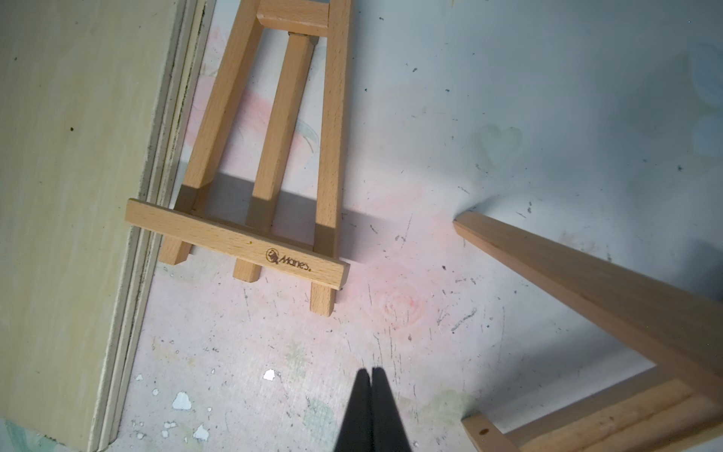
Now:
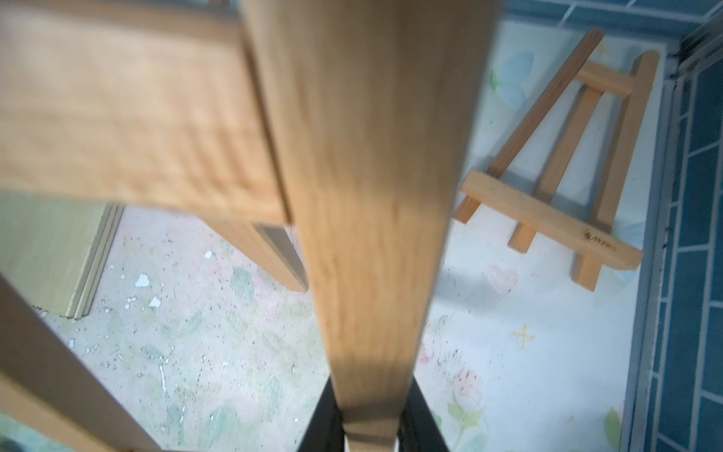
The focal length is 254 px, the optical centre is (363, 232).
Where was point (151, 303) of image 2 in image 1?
[197, 433]
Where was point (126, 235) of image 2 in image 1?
[155, 336]
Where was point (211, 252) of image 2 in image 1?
[273, 372]
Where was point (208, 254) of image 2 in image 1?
[269, 374]
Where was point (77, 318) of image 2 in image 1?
[102, 449]
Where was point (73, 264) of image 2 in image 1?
[88, 384]
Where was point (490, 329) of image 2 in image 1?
out of view
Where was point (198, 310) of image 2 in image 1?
[260, 451]
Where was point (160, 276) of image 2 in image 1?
[206, 397]
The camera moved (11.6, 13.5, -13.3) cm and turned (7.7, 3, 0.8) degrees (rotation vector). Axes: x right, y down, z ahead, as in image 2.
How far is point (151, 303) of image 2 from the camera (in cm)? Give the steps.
Same point in image 1: (197, 433)
Lens distortion: small, but non-square pixels can throw off triangulation
Depth by eye ≈ 35.5 cm
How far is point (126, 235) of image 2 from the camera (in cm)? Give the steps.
Same point in image 1: (155, 336)
Lens distortion: small, but non-square pixels can throw off triangulation
Depth by eye ≈ 37.2 cm
